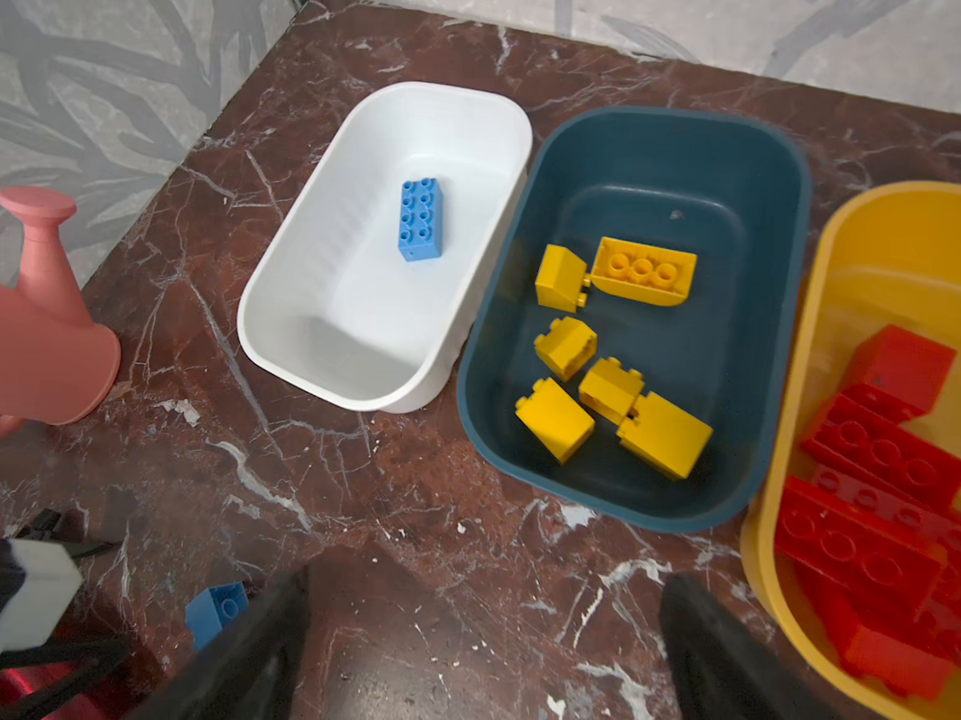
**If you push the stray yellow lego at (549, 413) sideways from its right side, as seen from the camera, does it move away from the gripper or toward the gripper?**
toward the gripper

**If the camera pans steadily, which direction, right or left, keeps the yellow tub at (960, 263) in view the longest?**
right

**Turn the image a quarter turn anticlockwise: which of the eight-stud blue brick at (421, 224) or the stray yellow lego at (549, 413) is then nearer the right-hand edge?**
the stray yellow lego

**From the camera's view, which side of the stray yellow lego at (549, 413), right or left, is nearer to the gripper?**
left

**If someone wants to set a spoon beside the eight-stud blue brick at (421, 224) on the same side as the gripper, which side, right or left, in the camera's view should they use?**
right

